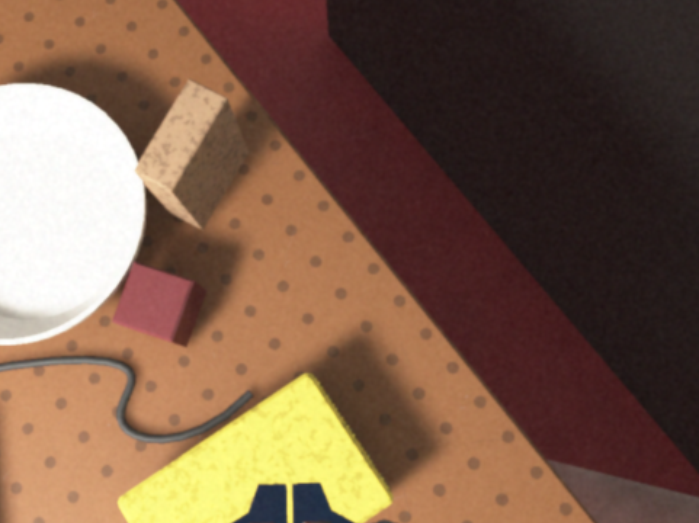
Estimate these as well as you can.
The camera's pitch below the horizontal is 77 deg.
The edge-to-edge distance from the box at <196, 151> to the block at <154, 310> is 3.0cm.
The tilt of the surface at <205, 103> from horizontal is 0 deg.
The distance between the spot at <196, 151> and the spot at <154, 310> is 7.7cm.
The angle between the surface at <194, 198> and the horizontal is 90 deg.
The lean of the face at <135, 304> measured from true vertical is 90 deg.
